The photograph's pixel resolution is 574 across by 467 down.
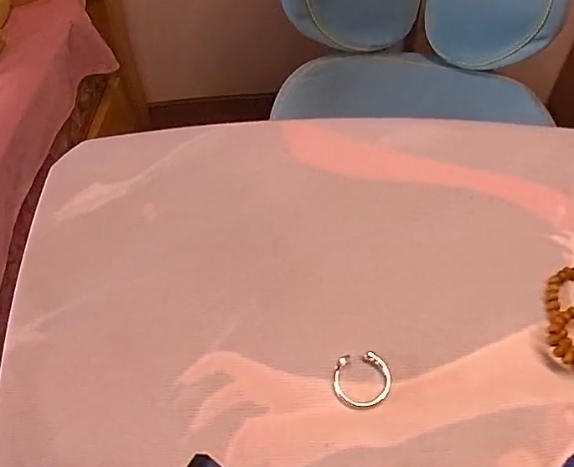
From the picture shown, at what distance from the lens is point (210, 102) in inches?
51.54

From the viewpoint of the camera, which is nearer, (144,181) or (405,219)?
(405,219)

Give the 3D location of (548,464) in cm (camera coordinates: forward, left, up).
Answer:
(16.0, -9.7, -8.5)

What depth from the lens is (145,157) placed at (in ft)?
0.856

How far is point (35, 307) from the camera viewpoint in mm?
213

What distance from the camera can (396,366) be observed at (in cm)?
18.8

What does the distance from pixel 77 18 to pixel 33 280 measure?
2.478 feet

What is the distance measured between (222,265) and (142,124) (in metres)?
1.107

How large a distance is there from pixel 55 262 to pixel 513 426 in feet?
0.696

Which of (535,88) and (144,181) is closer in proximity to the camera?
(144,181)

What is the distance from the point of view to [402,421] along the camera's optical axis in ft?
0.576

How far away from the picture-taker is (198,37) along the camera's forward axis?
113.7cm

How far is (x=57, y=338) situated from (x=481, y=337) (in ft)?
0.588

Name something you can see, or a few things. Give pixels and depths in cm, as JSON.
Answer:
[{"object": "worktop", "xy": [245, 250], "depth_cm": 22.3}]

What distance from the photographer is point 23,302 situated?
8.48 inches

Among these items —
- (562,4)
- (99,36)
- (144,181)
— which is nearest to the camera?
(144,181)

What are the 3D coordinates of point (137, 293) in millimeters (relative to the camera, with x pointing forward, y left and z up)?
(214, 65, -24)

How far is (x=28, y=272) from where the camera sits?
0.225 metres
